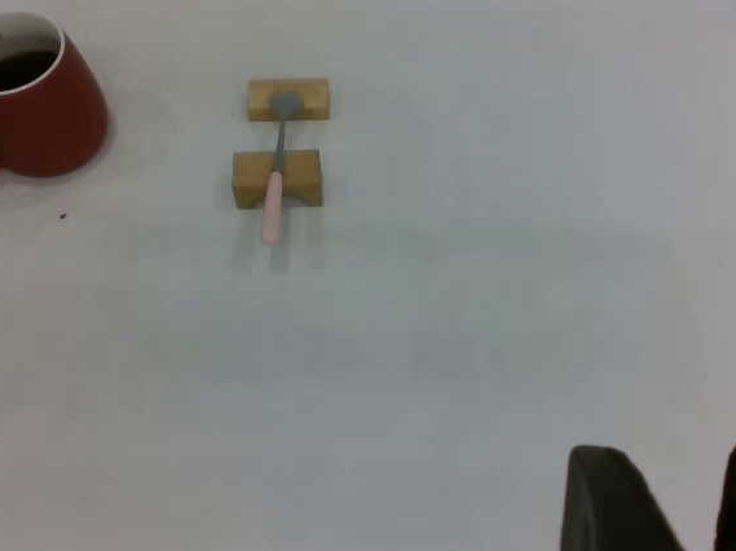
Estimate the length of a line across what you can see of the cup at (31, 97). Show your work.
Real size ≈ 11.4 cm
Edges: (31, 13), (31, 176)
Size in the image = 176 − 13 = 163 px
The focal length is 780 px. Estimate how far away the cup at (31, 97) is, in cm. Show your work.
Distance from the camera = focal length × real size ÷ size in the image = 780 × 11.4 ÷ 163 = 54.6 cm
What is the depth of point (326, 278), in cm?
54.6
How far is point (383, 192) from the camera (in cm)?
58.2
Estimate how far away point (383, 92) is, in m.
0.630
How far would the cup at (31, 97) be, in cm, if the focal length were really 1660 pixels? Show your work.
Distance from the camera = focal length × real size ÷ size in the image = 1660 × 11.4 ÷ 163 = 116.1 cm
